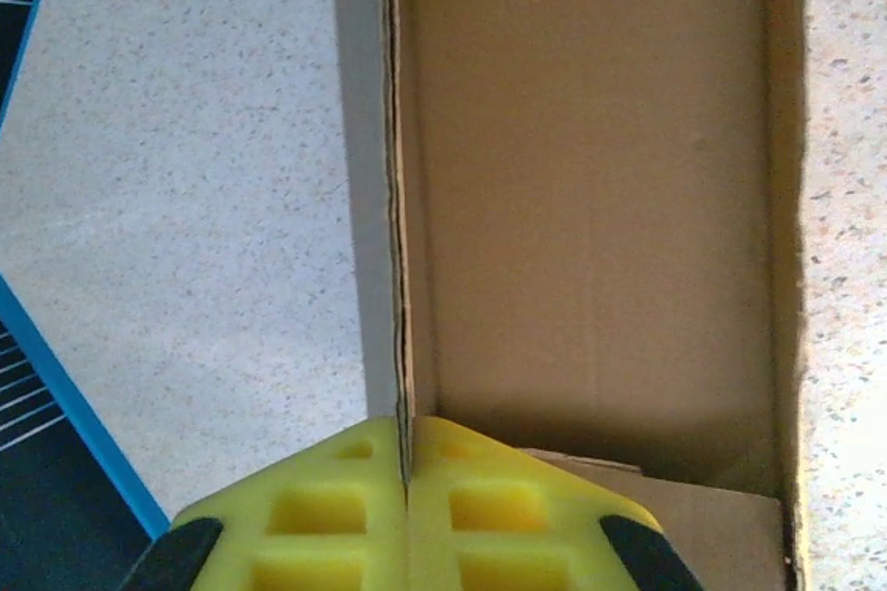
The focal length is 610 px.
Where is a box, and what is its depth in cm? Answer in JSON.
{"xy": [576, 163], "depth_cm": 27.3}
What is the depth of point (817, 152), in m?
0.23
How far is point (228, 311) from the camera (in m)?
0.44
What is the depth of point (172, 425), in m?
0.51
